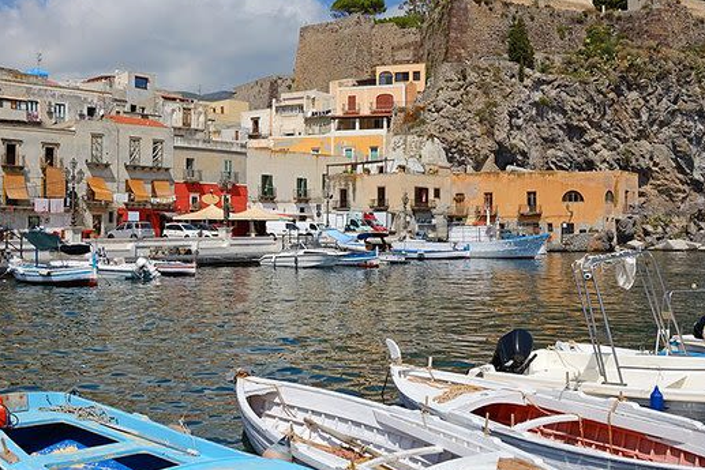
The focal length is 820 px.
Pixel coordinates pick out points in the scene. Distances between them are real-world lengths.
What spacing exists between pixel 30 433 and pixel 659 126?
237ft

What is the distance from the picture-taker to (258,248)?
48.0 m

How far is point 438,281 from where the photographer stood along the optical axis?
37438mm

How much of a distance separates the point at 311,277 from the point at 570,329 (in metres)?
18.0

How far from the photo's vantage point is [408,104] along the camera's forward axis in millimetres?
72620

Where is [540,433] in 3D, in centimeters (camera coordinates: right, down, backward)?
(225, 238, -973)

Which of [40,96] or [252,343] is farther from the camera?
[40,96]

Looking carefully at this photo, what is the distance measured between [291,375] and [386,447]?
685 centimetres

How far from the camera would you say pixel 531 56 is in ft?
241

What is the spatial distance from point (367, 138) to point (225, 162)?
1604cm

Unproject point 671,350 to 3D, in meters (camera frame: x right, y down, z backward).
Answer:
(5.63, 2.04, -14.31)

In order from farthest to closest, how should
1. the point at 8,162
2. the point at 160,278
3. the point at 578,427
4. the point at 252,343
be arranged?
the point at 8,162 → the point at 160,278 → the point at 252,343 → the point at 578,427

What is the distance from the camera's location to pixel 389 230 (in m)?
60.1

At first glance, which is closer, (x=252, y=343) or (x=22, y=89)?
(x=252, y=343)

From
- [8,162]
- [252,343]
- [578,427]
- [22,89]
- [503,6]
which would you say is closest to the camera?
[578,427]

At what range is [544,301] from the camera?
29280 mm

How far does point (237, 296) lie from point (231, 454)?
880 inches

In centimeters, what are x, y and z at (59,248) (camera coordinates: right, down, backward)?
(-1336, 63, -3790)

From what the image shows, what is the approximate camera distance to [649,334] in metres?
20.8

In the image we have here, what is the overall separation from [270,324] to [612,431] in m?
14.3

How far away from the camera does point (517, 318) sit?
81.5ft

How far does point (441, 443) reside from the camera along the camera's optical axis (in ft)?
28.1

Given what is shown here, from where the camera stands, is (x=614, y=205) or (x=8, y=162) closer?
(x=8, y=162)
